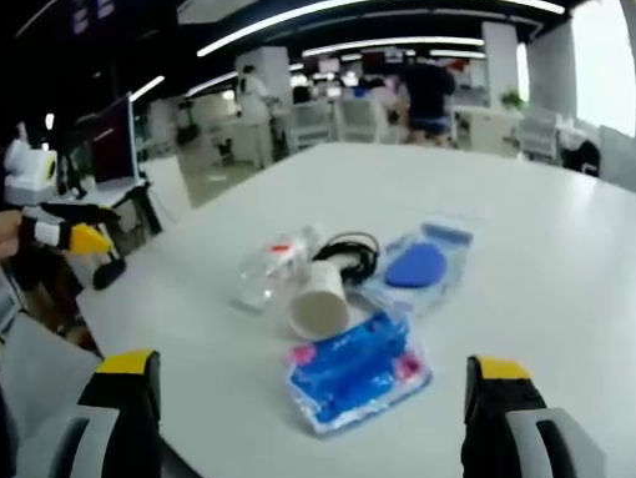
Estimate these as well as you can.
- A gripper starting at the camera moves straight at a fixed speed. Which of the bottle near x=272, y=272 or the blue packet near x=347, y=378 takes more time to reach?
- The bottle
- Ranking the objects by how close they appear to the image's bottom edge, closest first, does the bottle near x=272, y=272 rank above the blue packet near x=347, y=378?
- No
